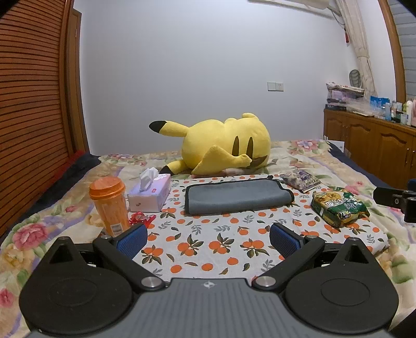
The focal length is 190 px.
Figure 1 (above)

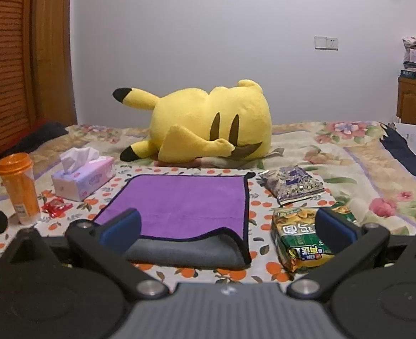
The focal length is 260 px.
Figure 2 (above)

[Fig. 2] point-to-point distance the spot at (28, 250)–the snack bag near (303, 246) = 34.2 cm
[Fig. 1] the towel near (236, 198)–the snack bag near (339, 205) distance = 28.8 cm
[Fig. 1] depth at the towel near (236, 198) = 54.3 cm
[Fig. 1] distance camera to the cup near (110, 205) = 35.8 cm
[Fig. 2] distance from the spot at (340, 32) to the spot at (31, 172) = 190.4 cm
